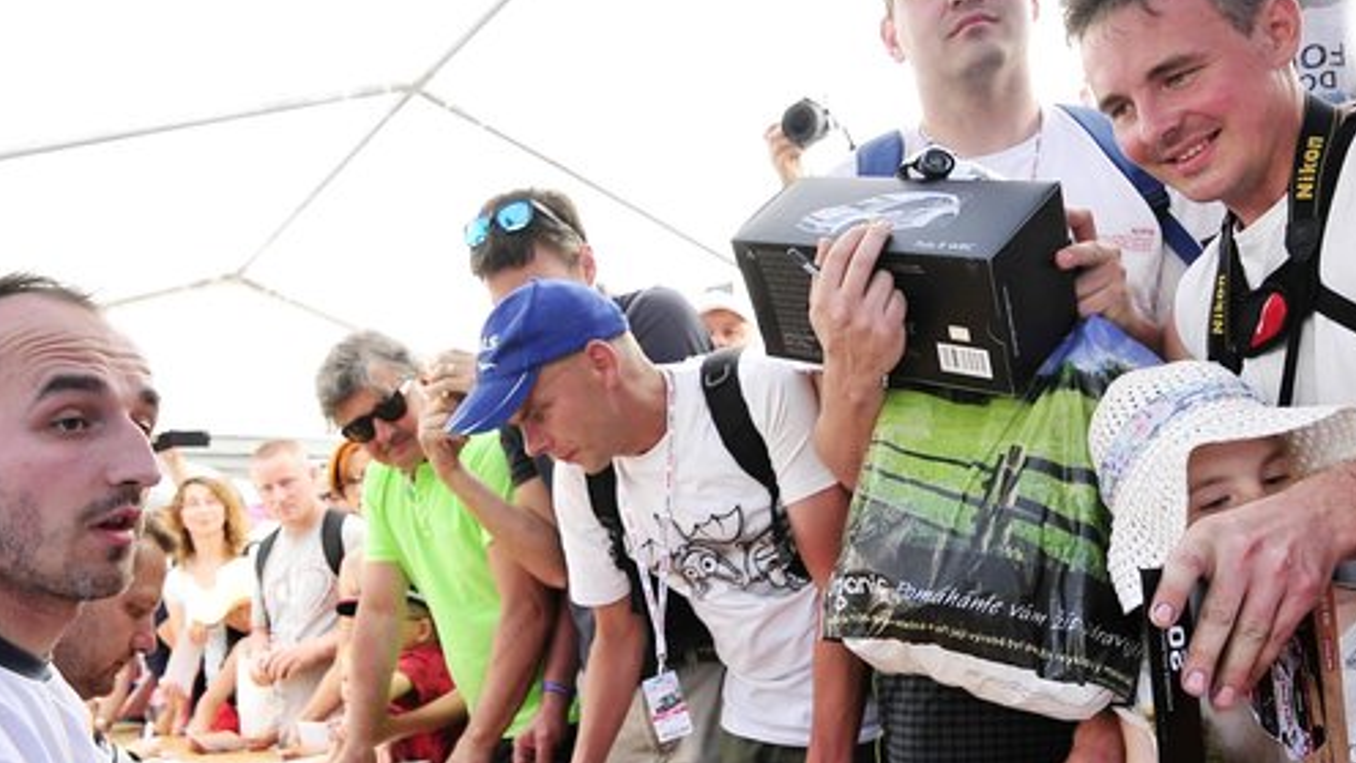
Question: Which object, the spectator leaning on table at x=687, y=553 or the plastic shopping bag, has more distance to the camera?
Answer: The spectator leaning on table.

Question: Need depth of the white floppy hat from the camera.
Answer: 139 cm.

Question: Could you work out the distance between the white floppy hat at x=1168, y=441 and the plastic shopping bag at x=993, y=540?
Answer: 23 cm.

